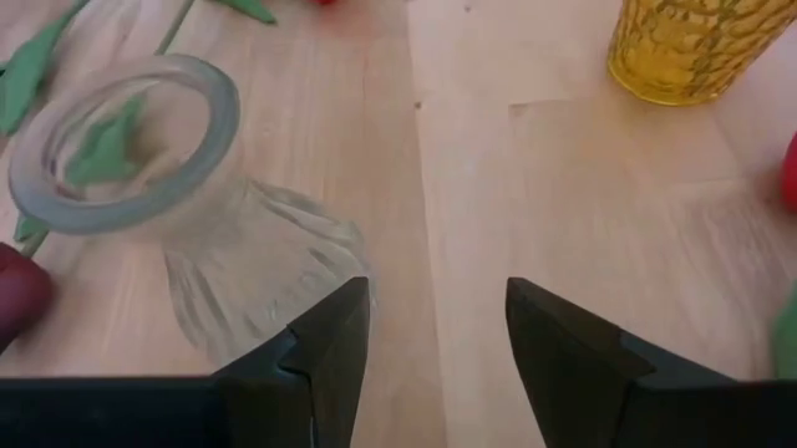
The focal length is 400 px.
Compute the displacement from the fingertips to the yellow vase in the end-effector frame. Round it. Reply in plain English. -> From the current fingertip position, the yellow vase is reached by moving 4 in to the right, 3 in up and 4 in forward.
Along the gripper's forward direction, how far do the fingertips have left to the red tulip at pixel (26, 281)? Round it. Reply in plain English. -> In the pointing direction, the distance still to close between the jaws and the red tulip at pixel (26, 281) is 2 in.
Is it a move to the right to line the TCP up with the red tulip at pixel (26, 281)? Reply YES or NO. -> NO.
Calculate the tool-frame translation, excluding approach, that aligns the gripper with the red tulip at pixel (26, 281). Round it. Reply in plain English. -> To line the gripper up with the red tulip at pixel (26, 281) in its own frame, it should move 6 in to the left and 1 in down.
